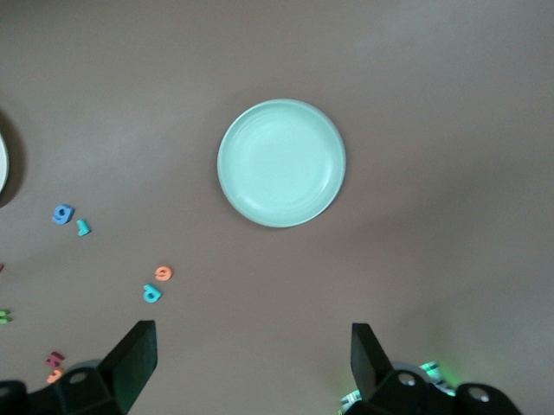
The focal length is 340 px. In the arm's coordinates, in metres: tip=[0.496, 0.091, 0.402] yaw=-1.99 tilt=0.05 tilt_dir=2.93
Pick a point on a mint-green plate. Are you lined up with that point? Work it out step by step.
Mint-green plate: at (281, 159)
Where the gripper would land: (267, 206)
Offset right in the image ≈ 0.024 m
Offset up in the image ≈ 0.076 m
Image right, in the arm's axes = (cos(yaw), sin(yaw)) = (cos(-1.99), sin(-1.99)) = (-0.407, -0.913)
Image up, in the arm's axes = (-sin(yaw), cos(yaw)) = (0.913, -0.407)
Move = offset right × image right + offset up × image up = 0.024 × (-0.407, -0.913) + 0.076 × (0.913, -0.407) = (0.060, -0.053) m
Target = tip + move = (0.496, 0.091) + (0.060, -0.053) = (0.556, 0.038) m
Distance to move = √(0.060² + (-0.053)²) = 0.080 m
Lined up (within 0.02 m)? 0.080 ≥ 0.02, so no
